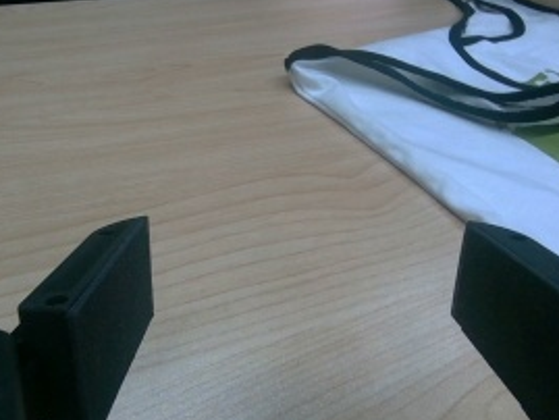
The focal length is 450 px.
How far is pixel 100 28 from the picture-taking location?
0.38m

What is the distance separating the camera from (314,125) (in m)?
0.26

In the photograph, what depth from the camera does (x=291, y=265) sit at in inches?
6.85

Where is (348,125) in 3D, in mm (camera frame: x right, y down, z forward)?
(39, -48, 258)

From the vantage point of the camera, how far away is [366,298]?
16.3 cm

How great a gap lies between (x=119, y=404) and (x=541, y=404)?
4.18 inches

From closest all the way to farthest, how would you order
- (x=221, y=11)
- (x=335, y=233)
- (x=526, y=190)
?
(x=335, y=233) → (x=526, y=190) → (x=221, y=11)

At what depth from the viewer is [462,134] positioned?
25.7 centimetres

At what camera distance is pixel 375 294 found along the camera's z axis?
16.5cm

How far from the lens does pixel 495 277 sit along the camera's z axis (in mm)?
88

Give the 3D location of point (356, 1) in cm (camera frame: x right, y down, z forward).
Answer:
(8.0, -21.8, 47.4)

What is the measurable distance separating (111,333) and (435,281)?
13.0 centimetres

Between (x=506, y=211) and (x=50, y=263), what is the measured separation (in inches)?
7.47

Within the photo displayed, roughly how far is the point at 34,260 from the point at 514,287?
0.528 feet

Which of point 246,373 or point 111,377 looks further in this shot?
point 246,373

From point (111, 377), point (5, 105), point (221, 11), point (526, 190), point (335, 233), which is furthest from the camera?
point (221, 11)

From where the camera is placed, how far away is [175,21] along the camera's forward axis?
394 millimetres

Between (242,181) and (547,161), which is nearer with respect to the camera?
(242,181)

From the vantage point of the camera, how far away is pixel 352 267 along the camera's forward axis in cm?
17.5

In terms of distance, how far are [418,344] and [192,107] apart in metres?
0.19

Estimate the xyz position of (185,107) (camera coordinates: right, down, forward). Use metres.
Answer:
(-0.057, -0.062, 0.271)

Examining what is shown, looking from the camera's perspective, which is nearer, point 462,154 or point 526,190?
point 526,190

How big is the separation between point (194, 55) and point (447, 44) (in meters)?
0.19
